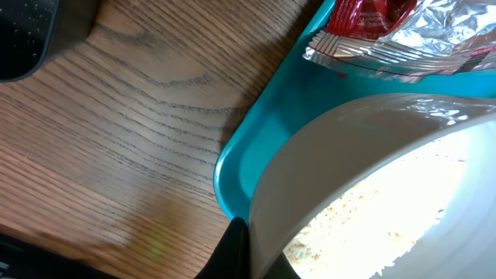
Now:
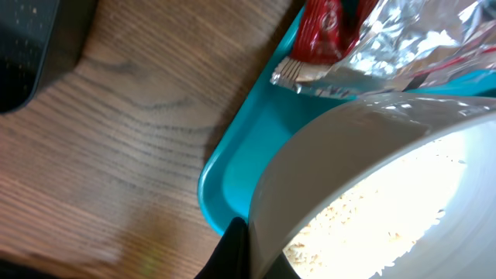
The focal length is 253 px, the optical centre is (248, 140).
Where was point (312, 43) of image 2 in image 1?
[353, 14]
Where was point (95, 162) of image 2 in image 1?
[106, 141]
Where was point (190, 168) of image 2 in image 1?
[206, 152]
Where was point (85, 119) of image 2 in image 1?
[97, 95]
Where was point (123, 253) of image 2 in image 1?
[132, 237]
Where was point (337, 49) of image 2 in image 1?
[384, 20]
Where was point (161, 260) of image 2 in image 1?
[171, 246]
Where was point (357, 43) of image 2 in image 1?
[410, 13]
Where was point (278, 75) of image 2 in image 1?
[313, 50]
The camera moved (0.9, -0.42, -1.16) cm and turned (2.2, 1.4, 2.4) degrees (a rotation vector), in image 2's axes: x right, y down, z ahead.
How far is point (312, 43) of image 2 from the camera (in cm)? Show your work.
Same point in image 1: (353, 14)
Lens distortion: small
Corrected for the turn = (353, 14) rotated by (-2.2, -1.4, -2.4) degrees = (339, 23)
Shift in x = 339 - 312 = 27 px
Pixels from centre = 339 - 248 = 91 px
Depth = (focal length × move right - pixels from centre × move ahead) / shift = (253 × 0.9 - 91 × (-1.16)) / 27 = (227.7 - (-105.56)) / 27 = 333.26 / 27 = 12.3 cm
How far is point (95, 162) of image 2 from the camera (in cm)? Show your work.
Same point in image 1: (106, 141)
Lens distortion: small
Corrected for the turn = (106, 141) rotated by (-2.2, -1.4, -2.4) degrees = (98, 157)
Shift in y = 157 - 162 = -5 px, too small to triangulate
Depth ≈ 17.1 cm
